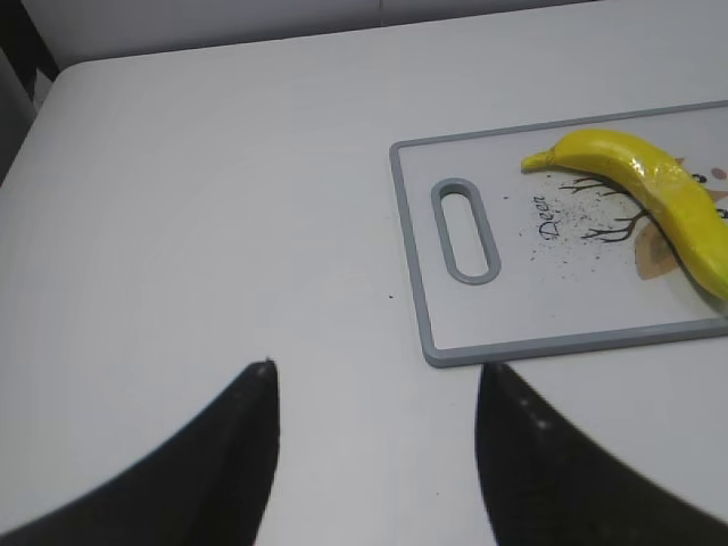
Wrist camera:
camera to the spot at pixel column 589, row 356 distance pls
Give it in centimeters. 36.6cm.
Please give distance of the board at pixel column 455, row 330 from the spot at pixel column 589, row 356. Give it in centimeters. 8.7cm.
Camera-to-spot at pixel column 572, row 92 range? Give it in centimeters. 54.1cm.
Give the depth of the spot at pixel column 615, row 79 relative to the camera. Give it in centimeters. 54.9cm.
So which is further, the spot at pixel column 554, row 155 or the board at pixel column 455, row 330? The spot at pixel column 554, row 155.
